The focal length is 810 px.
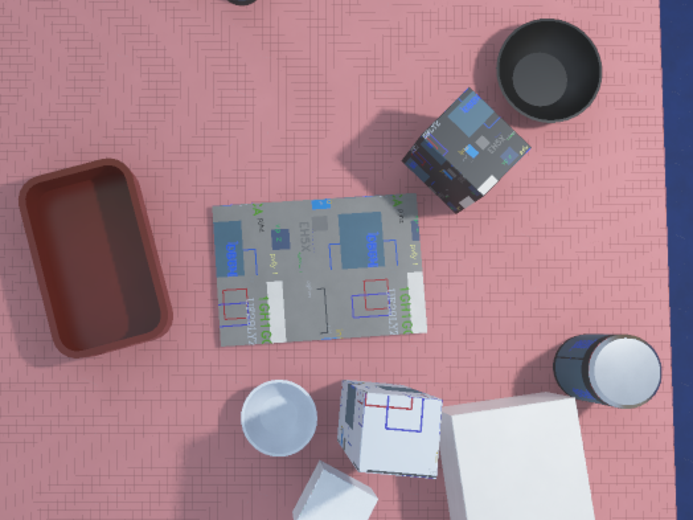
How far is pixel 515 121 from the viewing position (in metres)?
0.954

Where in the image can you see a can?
(609, 369)

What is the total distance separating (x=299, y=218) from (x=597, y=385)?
0.356m

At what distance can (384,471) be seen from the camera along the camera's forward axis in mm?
693

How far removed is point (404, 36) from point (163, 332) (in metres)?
0.437

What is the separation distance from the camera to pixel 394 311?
2.988 feet

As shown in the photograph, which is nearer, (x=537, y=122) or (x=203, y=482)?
(x=203, y=482)

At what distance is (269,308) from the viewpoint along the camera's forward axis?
2.944ft

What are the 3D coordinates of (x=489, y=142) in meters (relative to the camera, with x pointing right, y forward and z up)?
(0.142, 0.825, 0.117)

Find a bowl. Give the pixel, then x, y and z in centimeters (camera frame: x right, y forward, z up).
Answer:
[549, 70], at (23.3, 96.0, 21.8)

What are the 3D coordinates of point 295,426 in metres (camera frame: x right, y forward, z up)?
(-0.056, 0.892, -0.184)

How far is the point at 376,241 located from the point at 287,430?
0.233 metres

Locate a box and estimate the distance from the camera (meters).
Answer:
(523, 515), 0.825 meters

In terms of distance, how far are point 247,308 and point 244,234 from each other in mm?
83

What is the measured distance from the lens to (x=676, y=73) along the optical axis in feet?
5.932

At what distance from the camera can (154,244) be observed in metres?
0.888

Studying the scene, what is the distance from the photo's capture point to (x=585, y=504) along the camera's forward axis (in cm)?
83.2

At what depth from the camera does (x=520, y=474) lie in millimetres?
829
